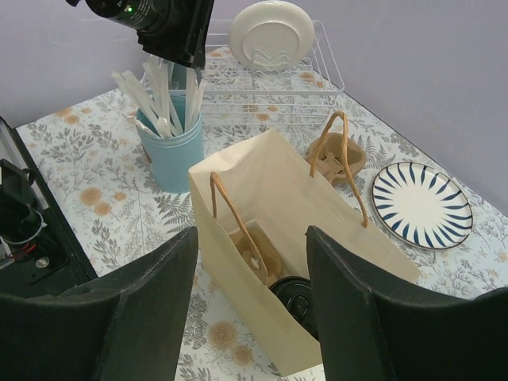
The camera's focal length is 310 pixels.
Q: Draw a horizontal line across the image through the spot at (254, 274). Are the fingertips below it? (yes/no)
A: no
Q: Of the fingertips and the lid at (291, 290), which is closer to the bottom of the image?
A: the lid at (291, 290)
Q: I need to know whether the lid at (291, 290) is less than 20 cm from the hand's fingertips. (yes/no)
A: no
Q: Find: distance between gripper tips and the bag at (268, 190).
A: about 27.8 cm
